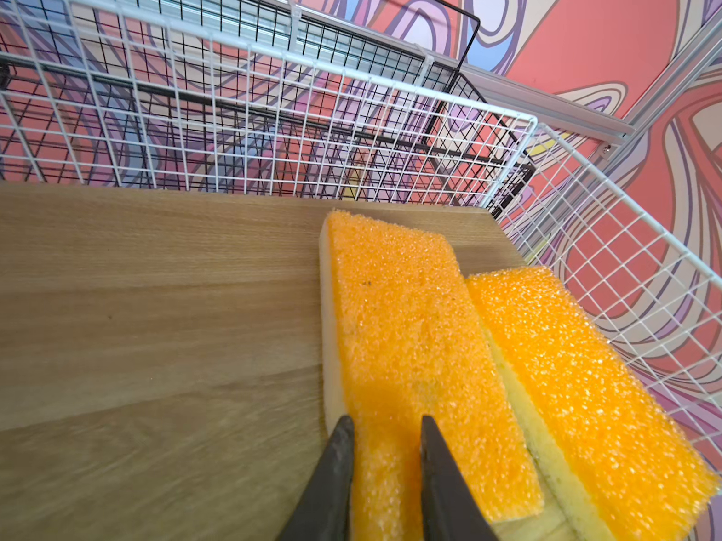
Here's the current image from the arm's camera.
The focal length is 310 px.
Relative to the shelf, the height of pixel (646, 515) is 2 centimetres.
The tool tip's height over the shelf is 2 centimetres.
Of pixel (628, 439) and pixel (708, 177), pixel (708, 177) is higher.
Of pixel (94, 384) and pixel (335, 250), pixel (94, 384) is lower.
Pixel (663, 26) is 17 centimetres above the shelf.
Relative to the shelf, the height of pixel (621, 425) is 2 centimetres.
